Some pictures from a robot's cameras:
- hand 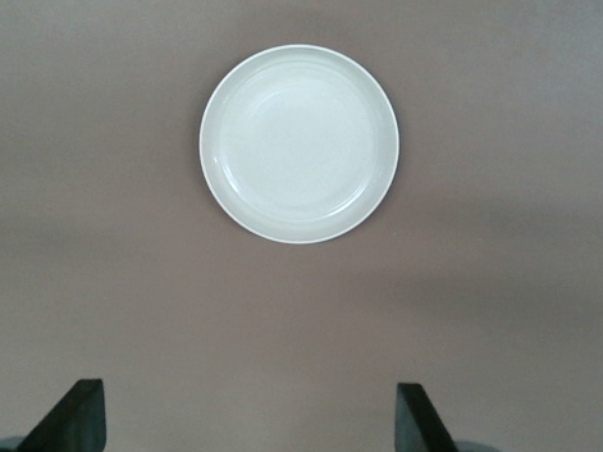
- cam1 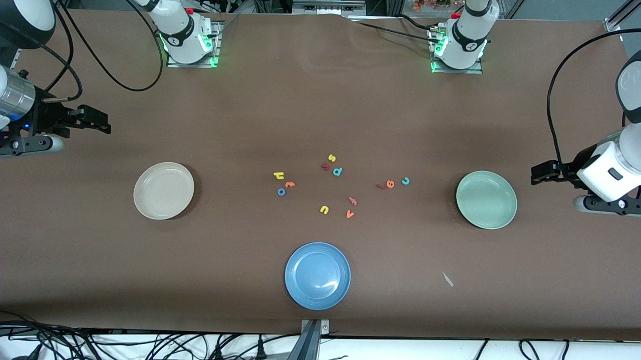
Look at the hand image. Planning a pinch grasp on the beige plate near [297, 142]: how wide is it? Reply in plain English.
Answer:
To fit around the beige plate near [297, 142], the fingers should spread 201 mm.
